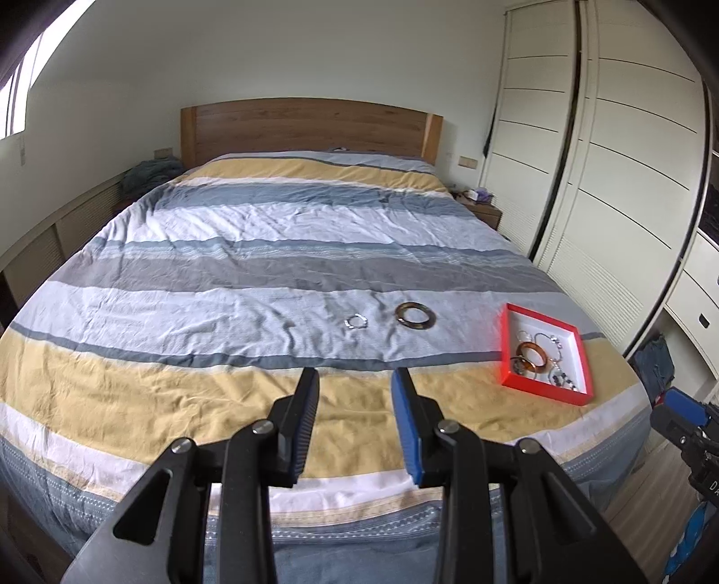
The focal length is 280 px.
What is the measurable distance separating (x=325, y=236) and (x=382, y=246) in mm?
169

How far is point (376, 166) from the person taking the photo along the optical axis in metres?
1.497

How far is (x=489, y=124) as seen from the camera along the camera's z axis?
1.717 meters

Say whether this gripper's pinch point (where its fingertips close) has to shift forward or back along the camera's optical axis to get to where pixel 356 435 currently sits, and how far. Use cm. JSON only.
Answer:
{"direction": "forward", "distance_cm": 19.3}

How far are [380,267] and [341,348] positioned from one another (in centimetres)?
29.1

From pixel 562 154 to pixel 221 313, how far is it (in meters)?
1.893

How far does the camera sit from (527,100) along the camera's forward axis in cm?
127.3

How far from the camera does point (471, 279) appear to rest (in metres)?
0.681

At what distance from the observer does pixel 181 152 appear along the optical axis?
1.457 m

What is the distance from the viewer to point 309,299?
0.537 meters

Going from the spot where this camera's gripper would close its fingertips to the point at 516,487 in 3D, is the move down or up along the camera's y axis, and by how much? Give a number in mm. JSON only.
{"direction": "down", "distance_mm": 17}

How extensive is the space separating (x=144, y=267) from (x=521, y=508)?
2.596 ft

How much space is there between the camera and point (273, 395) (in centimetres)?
35.6

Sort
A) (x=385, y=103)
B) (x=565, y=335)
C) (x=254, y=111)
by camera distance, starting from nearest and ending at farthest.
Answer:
1. (x=565, y=335)
2. (x=254, y=111)
3. (x=385, y=103)

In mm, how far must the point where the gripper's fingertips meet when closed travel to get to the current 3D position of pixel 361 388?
276

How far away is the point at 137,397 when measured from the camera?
29.8cm

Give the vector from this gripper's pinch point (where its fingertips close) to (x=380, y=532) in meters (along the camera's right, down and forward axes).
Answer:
(0.026, 0.207, 0.084)

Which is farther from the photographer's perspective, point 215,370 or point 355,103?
point 355,103

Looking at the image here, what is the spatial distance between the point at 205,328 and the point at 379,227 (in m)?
0.658

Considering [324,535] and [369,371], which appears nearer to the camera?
[324,535]

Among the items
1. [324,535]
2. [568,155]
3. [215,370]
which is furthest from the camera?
[568,155]

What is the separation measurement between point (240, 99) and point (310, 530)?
210.4 centimetres

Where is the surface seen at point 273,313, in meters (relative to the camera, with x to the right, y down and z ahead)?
(-0.151, 0.020, 0.491)

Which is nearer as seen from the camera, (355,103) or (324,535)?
(324,535)

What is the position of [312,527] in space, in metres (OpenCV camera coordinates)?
(-0.045, 0.232, 0.213)

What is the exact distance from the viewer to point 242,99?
1.351m

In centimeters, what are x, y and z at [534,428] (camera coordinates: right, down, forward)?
(28.6, 20.1, 34.1)
